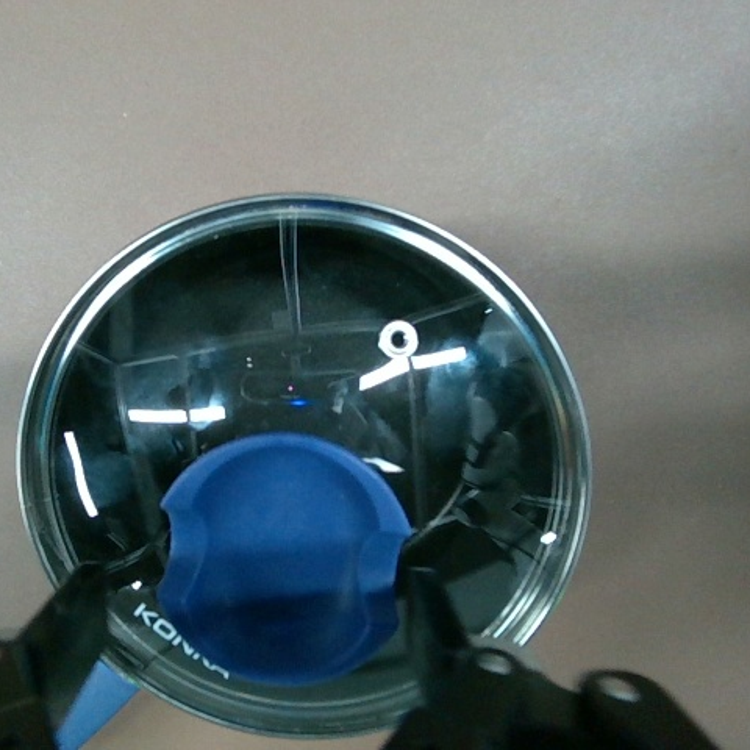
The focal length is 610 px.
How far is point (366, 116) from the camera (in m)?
0.24
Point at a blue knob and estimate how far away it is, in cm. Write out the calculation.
Pixel: (283, 549)
Edges: (264, 681), (298, 435)
Apparent span = √((298 - 264)² + (681 - 435)²) = 248 px
Physical span ≈ 5.8 cm
Distance = focal length · physical span / apparent span = 610 · 5.8 / 248 = 14.3 cm
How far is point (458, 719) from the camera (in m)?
0.09
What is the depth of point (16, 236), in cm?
26.0
